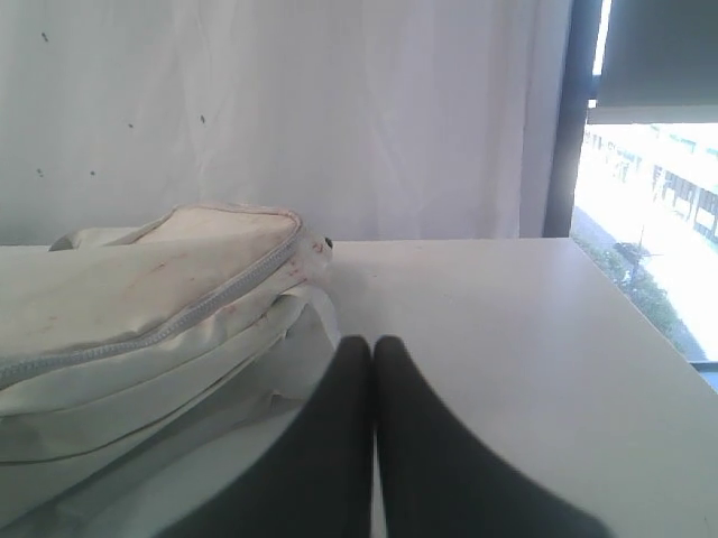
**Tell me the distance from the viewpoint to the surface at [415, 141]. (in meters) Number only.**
0.808

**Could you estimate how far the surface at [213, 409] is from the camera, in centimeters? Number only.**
42.5

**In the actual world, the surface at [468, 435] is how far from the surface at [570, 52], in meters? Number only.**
0.811

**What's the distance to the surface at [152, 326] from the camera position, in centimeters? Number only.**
39.2

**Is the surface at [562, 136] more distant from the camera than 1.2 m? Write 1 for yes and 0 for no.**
0

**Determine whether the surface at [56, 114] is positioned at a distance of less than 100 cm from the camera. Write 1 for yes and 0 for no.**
1

